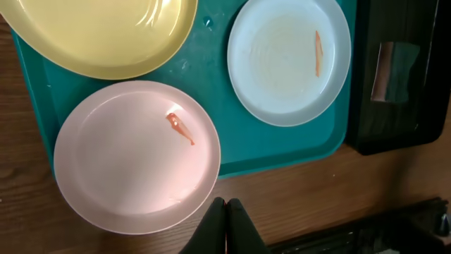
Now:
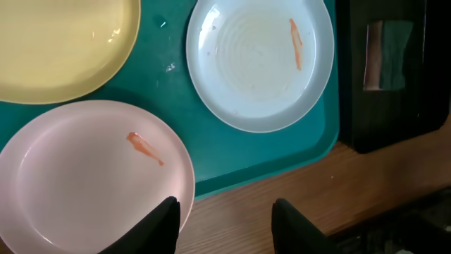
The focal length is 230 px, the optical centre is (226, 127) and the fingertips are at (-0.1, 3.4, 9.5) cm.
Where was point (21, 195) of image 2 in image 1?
[76, 158]
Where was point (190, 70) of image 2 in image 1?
[229, 64]
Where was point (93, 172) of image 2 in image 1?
[134, 144]
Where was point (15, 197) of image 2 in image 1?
[71, 160]
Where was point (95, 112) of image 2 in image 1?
[146, 91]
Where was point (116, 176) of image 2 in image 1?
[153, 149]
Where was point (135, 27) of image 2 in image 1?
[190, 21]
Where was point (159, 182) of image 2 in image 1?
[188, 159]
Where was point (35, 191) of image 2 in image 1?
[86, 155]
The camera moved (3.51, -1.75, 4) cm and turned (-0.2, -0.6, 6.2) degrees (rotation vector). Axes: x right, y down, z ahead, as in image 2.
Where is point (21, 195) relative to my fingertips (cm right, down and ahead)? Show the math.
In image 1: (76, 158)
Lens distortion: small
With the camera's turn undone = (76, 158) rotated by (0.2, 0.6, -6.2) degrees = (84, 173)
Parallax in x = 84 - 21 = 63 px
Pixels from centre = 84 - 226 = -142 px
Depth = (focal length × move right - pixels from centre × move ahead) / parallax = (230 × 3.51 - (-142) × 4) / 63 = (807.3 - (-568)) / 63 = 1375.3 / 63 = 21.8 cm
Right of the camera ≈ -19.7 cm
Down from the camera ≈ 6.5 cm
Offset = (right, down, depth) - fingertips = (-19.7, 6.5, 21.8) - (-0.1, 3.4, 9.5) = (-19.6, 3.1, 12.3) cm
Between the fingers? no
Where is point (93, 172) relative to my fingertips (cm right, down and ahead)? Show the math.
In image 1: (134, 144)
Lens distortion: small
With the camera's turn undone = (134, 144) rotated by (0.2, 0.6, -6.2) degrees = (139, 153)
Parallax in x = 139 - 93 = 46 px
Pixels from centre = 139 - 226 = -87 px
Depth = (focal length × move right - pixels from centre × move ahead) / parallax = (230 × 3.51 - (-87) × 4) / 46 = (807.3 - (-348)) / 46 = 1155.3 / 46 = 25.1 cm
Right of the camera ≈ -14.7 cm
Down from the camera ≈ 5.0 cm
Offset = (right, down, depth) - fingertips = (-14.7, 5.0, 25.1) - (-0.1, 3.4, 9.5) = (-14.6, 1.6, 15.6) cm
Between the fingers? no
